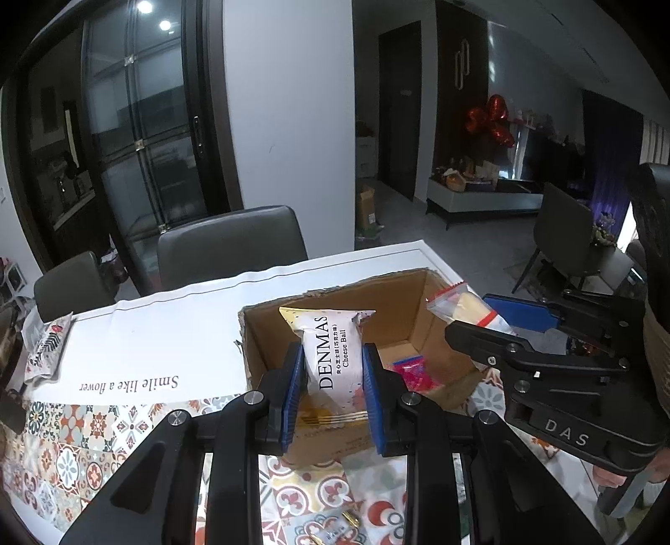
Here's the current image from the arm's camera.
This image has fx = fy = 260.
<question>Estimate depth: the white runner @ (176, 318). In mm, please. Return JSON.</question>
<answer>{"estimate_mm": 454}</answer>
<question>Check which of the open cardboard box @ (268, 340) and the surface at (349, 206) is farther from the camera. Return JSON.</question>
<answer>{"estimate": "surface at (349, 206)"}</answer>
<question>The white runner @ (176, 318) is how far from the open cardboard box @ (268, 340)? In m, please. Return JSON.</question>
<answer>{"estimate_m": 0.290}</answer>
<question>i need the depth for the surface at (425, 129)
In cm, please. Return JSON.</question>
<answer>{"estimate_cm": 207.3}</answer>
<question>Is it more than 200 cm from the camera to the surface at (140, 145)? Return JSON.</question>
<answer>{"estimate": false}</answer>
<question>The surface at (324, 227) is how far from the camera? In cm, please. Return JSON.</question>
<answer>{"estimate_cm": 141.5}</answer>
